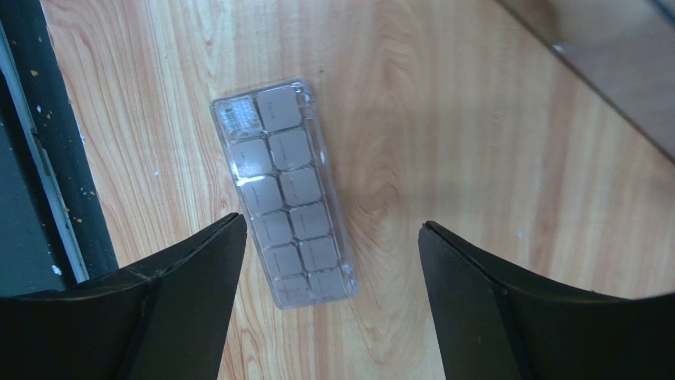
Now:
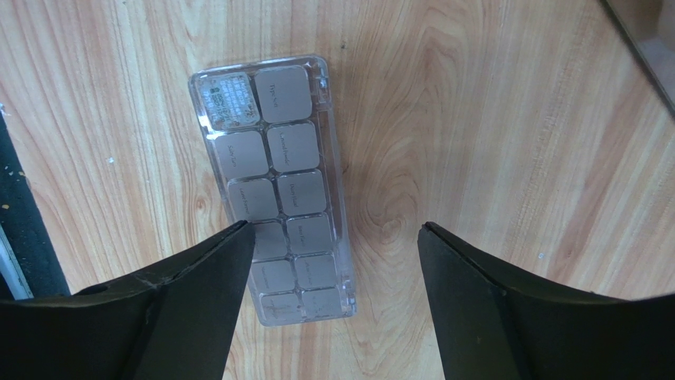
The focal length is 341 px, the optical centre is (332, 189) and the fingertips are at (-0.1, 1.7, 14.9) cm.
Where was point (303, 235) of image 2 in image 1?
[304, 222]
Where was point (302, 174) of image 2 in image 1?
[299, 171]
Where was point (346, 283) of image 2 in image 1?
[346, 266]
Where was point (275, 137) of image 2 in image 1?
[275, 142]
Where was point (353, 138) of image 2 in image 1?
[338, 140]
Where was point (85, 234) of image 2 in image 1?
[136, 235]
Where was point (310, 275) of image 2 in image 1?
[313, 258]
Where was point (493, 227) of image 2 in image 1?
[469, 209]
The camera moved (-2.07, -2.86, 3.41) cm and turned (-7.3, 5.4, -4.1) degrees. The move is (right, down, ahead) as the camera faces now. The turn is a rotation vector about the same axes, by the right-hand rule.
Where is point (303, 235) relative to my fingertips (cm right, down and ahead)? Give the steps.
In image 1: (304, 222)
Lens distortion: small
Without the rotation = (304, 222) rotated by (7.3, -5.4, 4.1) degrees = (271, 175)
Parallax in y = 175 − 235 = -60 px
Pixels from centre = 175 − 189 = -14 px
Depth = (focal length × move down − pixels from centre × move ahead) ÷ parallax = (341 × (-2.86) − (-14) × 3.41) ÷ (-60) = (-975.26 − (-47.74)) ÷ (-60) = -927.52 ÷ (-60) = 15.5 cm
Right of the camera = (x − centre x) × depth ÷ focal length = (303 − 332) × 15.5 ÷ 341 = -1.3 cm
Down from the camera = (y − centre y) × depth ÷ focal length = (235 − 189) × 15.5 ÷ 341 = 2.1 cm
From the fingertips = (right, down, depth) − fingertips = (-1.3, 2.1, 15.5) − (-0.1, 1.7, 14.9) = (-1.2, 0.4, 0.6) cm
Between the fingers? yes
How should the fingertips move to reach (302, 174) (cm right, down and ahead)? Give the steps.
In image 1: (299, 171)
Lens distortion: small
Without the rotation = (299, 171) rotated by (7.3, -5.4, 4.1) degrees = (268, 123)
Parallax in y = 123 − 174 = -51 px
Pixels from centre = 123 − 189 = -66 px
Depth = (focal length × move down − pixels from centre × move ahead) ÷ parallax = (341 × (-2.86) − (-66) × 3.41) ÷ (-51) = (-975.26 − (-225.06)) ÷ (-51) = -750.2 ÷ (-51) = 14.7 cm
Right of the camera = (x − centre x) × depth ÷ focal length = (302 − 332) × 14.7 ÷ 341 = -1.3 cm
Down from the camera = (y − centre y) × depth ÷ focal length = (174 − 189) × 14.7 ÷ 341 = -0.6 cm
From the fingertips = (right, down, depth) − fingertips = (-1.3, -0.6, 14.7) − (-0.1, 1.7, 14.9) = (-1.2, -2.3, -0.2) cm
Between the fingers? no
